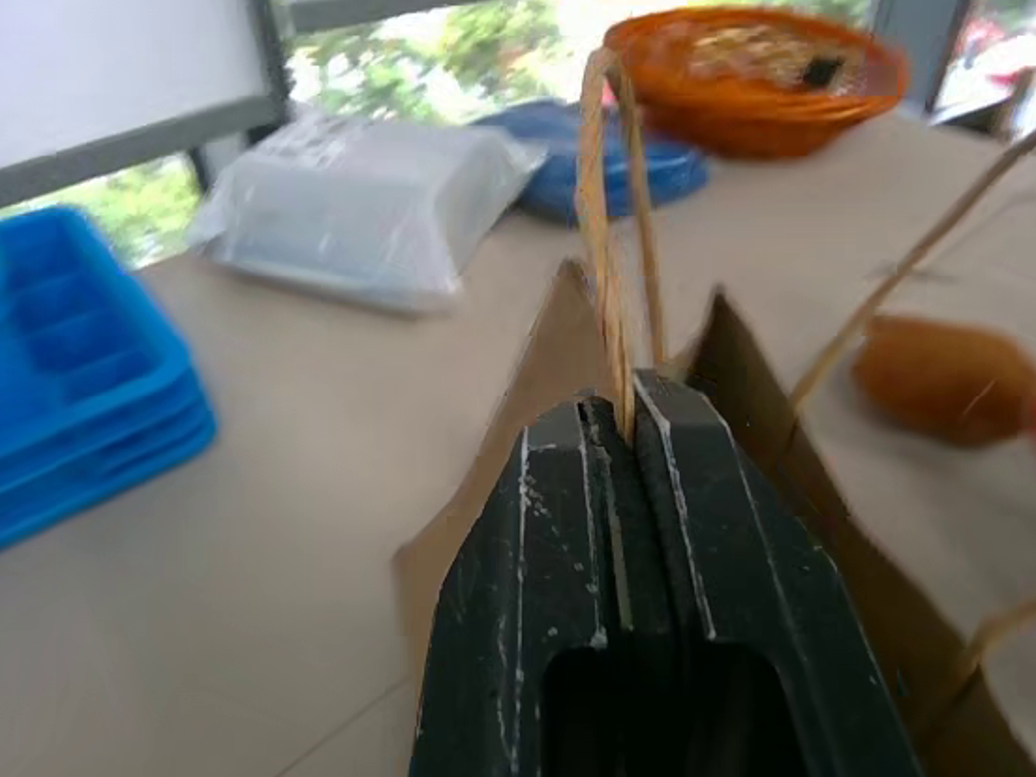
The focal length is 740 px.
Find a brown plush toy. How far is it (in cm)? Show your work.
Pixel: (963, 385)
Opposite edges: (930, 433), (966, 327)
Span in the image = sqrt((966 - 930)^2 + (433 - 327)^2) = 112 px
Actual span: about 5.7 cm
Depth = focal length * actual span / span in the image = 740 * 5.7 / 112 = 37.7 cm
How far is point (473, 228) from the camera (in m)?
0.51
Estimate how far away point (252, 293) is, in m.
0.50
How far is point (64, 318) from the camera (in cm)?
42.1
